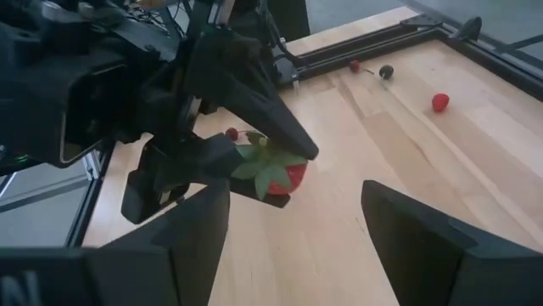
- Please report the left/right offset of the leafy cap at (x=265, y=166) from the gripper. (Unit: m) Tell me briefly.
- Best guess: 0.014 m left.
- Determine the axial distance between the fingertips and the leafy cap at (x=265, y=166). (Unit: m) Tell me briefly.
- The leafy cap at (x=265, y=166): 0.051 m.
